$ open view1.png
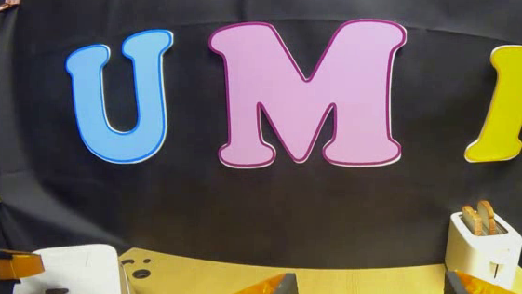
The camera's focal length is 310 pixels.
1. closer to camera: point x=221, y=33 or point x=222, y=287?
point x=221, y=33
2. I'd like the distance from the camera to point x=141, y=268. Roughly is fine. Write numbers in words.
seventy-five centimetres
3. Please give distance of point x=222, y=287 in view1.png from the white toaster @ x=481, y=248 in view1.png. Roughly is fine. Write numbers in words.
fifty-nine centimetres
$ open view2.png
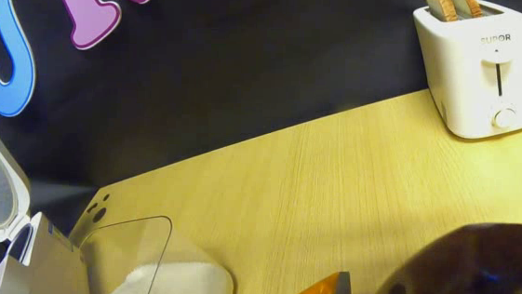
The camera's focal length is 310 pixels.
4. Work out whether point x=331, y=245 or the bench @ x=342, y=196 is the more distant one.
the bench @ x=342, y=196
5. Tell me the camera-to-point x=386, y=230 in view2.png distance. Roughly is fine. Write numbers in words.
twenty-seven centimetres
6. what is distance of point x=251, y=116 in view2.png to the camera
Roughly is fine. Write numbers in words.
fifty-five centimetres
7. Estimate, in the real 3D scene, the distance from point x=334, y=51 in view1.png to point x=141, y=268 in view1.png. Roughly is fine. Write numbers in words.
eighty centimetres
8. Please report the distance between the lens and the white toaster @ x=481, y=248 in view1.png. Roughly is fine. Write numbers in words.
forty-one centimetres
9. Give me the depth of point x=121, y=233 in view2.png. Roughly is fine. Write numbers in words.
thirty-five centimetres
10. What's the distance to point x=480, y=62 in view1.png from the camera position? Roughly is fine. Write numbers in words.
forty-four centimetres
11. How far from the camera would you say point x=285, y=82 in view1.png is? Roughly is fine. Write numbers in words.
fifty-three centimetres
